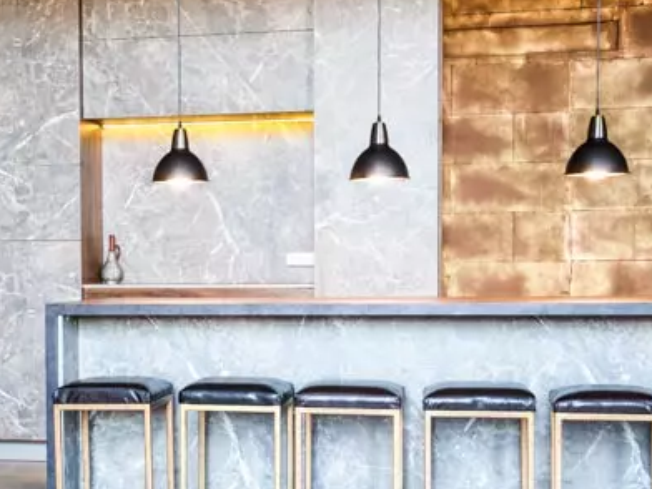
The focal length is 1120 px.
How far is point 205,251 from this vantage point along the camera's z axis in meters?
6.84

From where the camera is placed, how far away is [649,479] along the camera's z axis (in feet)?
13.5

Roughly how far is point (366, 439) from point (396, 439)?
0.46m

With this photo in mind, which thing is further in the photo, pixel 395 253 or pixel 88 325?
pixel 395 253

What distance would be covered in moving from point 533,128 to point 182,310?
3.33m

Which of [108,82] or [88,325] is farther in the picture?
[108,82]

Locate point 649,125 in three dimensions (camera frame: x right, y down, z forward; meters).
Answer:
(1.84, -0.67, 6.73)

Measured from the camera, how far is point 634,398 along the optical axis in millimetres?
3733

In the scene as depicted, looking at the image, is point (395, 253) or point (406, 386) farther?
point (395, 253)

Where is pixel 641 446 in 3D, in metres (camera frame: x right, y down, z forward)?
(1.13, 0.73, 4.14)

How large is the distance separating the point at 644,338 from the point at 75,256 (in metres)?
3.52

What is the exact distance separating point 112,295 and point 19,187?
0.86m

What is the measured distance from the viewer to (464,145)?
6834 millimetres

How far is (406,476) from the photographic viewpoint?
4233mm

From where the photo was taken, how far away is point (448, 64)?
22.5ft

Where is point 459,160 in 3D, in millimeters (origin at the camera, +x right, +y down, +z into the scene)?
(787, -494, 6845)

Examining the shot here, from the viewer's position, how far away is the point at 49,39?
6.58 meters

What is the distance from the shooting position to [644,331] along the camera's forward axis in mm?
4191

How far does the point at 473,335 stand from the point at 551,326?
281 millimetres

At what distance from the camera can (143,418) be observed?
4.18 metres

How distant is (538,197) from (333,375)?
2.91 m
